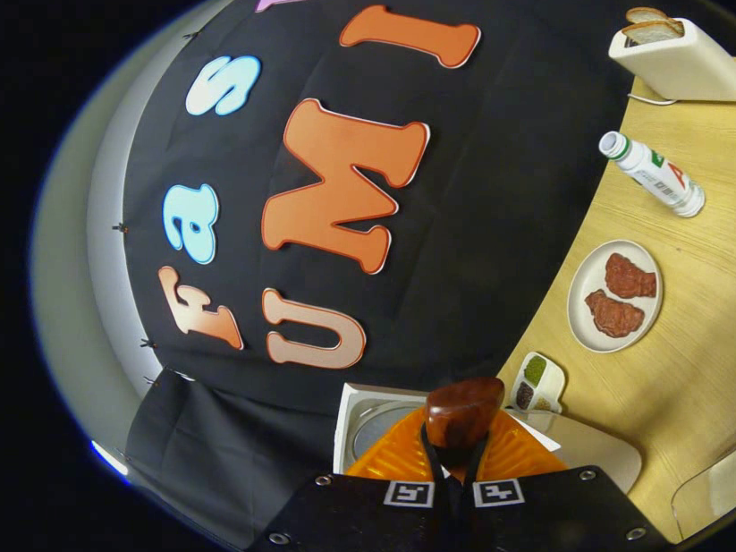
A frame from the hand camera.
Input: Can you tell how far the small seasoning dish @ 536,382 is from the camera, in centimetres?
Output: 50.5
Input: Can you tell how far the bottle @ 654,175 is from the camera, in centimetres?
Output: 18.5
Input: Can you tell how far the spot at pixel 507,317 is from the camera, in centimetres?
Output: 69.1
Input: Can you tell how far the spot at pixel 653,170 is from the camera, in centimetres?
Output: 18.2
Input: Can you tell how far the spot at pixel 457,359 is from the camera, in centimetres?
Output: 79.1
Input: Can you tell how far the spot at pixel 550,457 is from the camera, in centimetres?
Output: 6.7
